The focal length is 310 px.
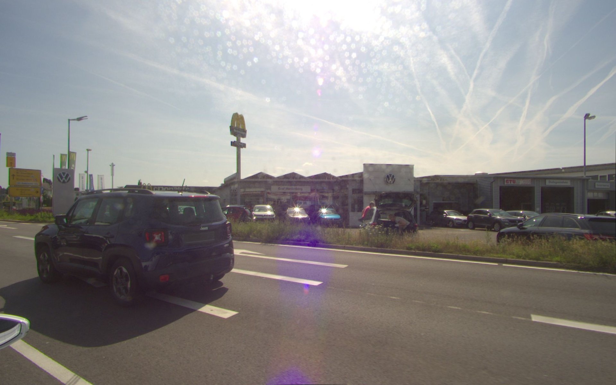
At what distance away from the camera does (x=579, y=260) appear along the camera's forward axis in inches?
256

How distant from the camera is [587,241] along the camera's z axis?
7187mm

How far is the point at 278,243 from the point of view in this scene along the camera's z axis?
34.3 ft

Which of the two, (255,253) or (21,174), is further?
(21,174)

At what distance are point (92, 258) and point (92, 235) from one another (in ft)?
1.12

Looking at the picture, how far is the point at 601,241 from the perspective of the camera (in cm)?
691

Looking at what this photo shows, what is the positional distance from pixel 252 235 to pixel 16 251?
6.92 m

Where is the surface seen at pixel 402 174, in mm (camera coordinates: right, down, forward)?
(7959, -1928, 26550)

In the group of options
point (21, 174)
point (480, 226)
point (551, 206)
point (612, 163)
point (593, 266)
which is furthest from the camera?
point (612, 163)

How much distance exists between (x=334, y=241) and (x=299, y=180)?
1802 cm

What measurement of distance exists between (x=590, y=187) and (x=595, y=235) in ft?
96.5

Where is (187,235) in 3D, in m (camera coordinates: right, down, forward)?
(-1.67, 0.50, 4.36)

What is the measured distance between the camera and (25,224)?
19591 mm

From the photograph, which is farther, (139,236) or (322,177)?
(322,177)

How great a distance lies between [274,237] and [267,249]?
148 cm

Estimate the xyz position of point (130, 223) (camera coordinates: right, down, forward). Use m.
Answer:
(-2.54, 0.34, 4.49)

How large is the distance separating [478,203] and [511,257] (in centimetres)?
2565

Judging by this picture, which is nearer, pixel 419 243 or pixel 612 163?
pixel 419 243

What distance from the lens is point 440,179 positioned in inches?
1279

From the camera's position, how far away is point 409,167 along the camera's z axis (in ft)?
87.4

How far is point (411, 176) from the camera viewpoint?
2668 centimetres

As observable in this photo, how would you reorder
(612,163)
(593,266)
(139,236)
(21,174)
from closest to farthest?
(139,236)
(593,266)
(21,174)
(612,163)

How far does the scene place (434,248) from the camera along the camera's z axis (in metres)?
8.06
